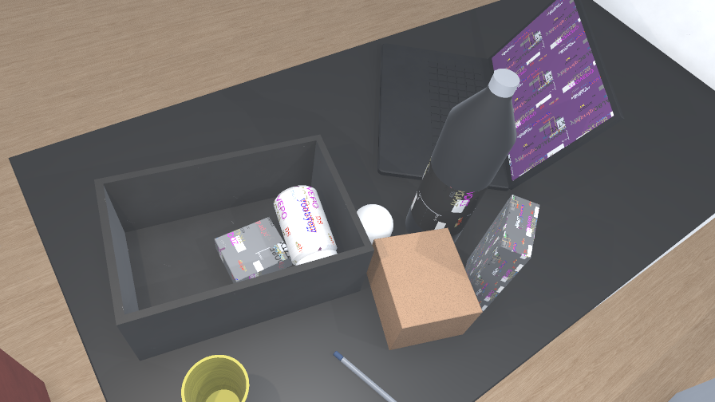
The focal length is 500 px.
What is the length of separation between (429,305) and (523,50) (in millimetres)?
583

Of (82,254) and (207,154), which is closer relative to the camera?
(82,254)

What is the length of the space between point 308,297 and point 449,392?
22.3 cm

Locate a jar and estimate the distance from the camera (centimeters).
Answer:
(304, 225), 67.4 centimeters

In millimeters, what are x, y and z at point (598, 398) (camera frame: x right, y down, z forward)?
(740, 608, 1543)

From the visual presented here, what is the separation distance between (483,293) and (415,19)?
214.3 cm

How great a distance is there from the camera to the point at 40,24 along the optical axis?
6.985 ft

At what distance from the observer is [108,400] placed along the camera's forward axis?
59.4 cm

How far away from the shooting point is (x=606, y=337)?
1667mm

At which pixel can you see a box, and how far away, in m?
(253, 250), 0.699 m

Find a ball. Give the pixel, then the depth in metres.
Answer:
[376,221], 0.723 metres

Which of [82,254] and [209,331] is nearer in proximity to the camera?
[209,331]

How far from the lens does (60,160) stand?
0.776 meters

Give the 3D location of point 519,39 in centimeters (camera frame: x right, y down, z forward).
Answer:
(32.0, -31.9, 98.9)

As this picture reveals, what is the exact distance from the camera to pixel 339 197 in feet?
2.222

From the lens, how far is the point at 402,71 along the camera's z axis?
3.272ft

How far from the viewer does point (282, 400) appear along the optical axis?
0.623 m

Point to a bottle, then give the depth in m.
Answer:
(466, 158), 0.607 m

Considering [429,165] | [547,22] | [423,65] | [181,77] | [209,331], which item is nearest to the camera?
[209,331]

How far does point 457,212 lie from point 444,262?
0.241 feet

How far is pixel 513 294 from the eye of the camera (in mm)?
756
